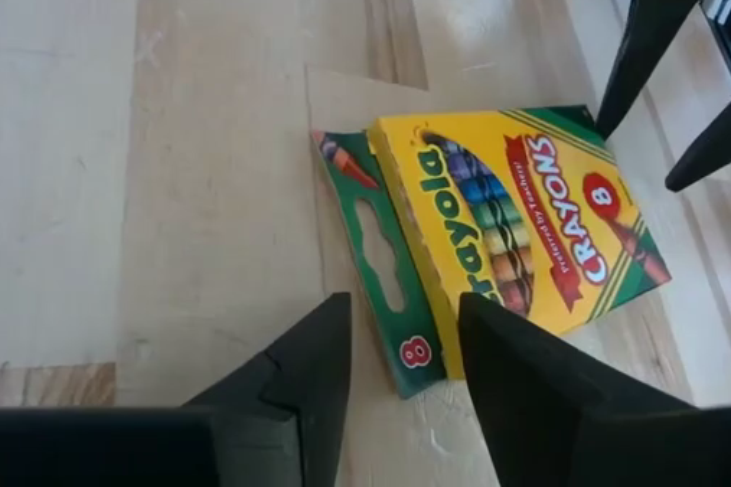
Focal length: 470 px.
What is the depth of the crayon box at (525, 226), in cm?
14.1
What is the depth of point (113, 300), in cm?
8.9
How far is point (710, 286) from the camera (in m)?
0.189
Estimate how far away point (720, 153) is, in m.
0.163
